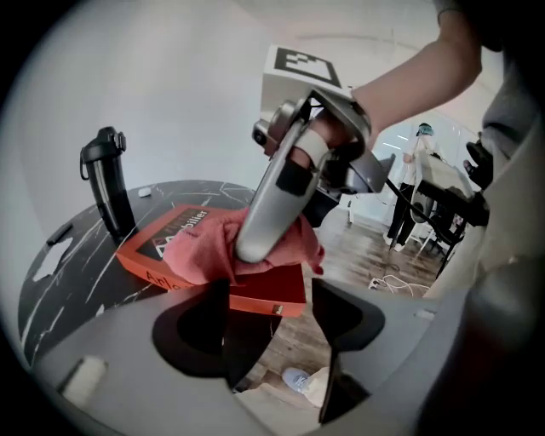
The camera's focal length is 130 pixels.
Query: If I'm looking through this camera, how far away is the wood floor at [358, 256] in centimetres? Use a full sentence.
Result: From the look of it, the wood floor at [358, 256] is 119 cm from the camera.
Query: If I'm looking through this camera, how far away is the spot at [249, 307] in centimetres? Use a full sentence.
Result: From the look of it, the spot at [249, 307] is 11 cm from the camera.
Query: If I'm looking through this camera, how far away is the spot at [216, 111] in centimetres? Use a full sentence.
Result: From the look of it, the spot at [216, 111] is 80 cm from the camera.
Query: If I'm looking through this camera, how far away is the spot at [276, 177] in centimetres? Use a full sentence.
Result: From the look of it, the spot at [276, 177] is 9 cm from the camera.
